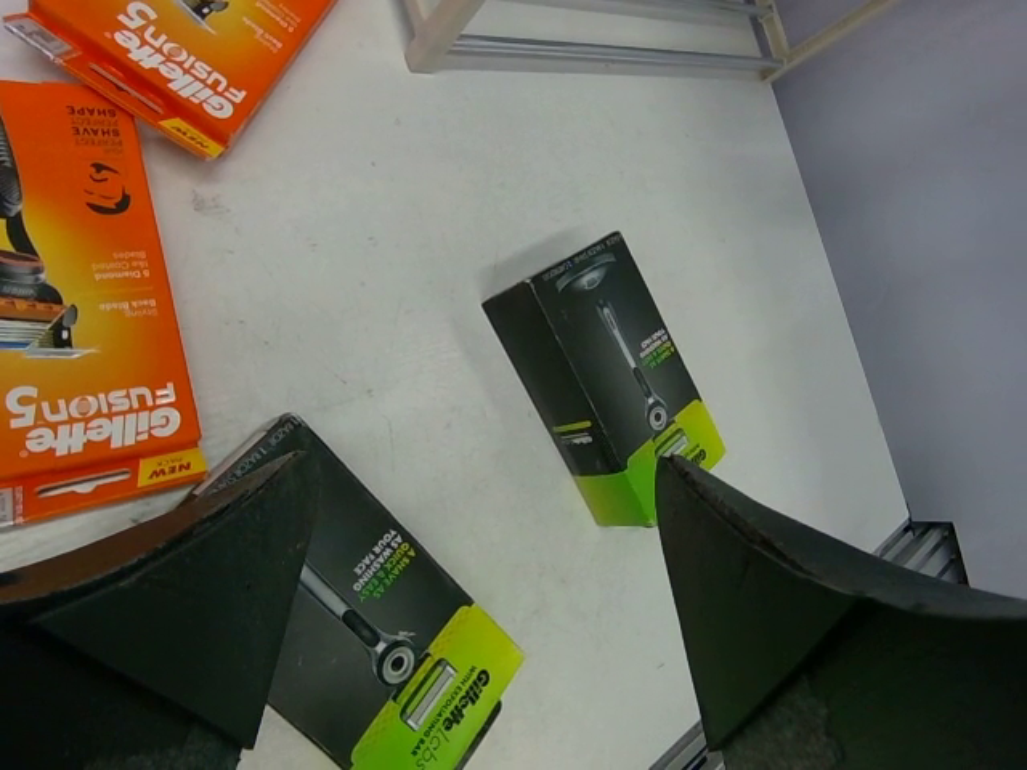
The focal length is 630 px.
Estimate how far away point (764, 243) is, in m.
0.633
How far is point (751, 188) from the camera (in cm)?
63.7
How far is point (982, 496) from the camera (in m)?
0.705
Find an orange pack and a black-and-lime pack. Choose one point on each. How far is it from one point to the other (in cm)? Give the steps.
Orange pack: pixel (98, 409), depth ≈ 27.7 cm
Black-and-lime pack: pixel (583, 332), depth ≈ 40.3 cm
Difference across the image ≈ 23.4 cm
Depth difference = 40.3 - 27.7 = 12.6 cm
Straight-line distance = √(difference across the image² + depth difference²) = √(23.4² + 12.6²) = 26.6 cm
